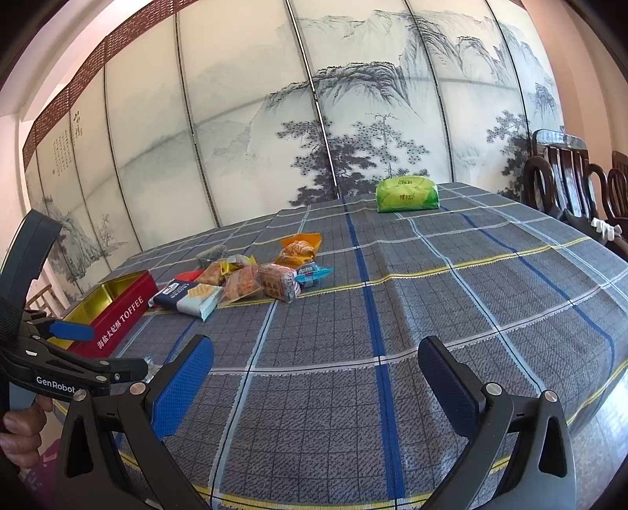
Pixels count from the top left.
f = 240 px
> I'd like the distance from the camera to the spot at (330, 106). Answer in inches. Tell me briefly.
The spot at (330, 106) appears at a camera distance of 27.9 inches.
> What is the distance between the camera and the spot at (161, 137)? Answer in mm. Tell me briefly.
Measured from the camera, the spot at (161, 137) is 765 millimetres away.
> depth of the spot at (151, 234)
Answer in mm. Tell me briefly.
The spot at (151, 234) sits 961 millimetres from the camera.
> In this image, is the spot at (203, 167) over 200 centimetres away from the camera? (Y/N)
N
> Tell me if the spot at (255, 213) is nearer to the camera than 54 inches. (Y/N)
Y
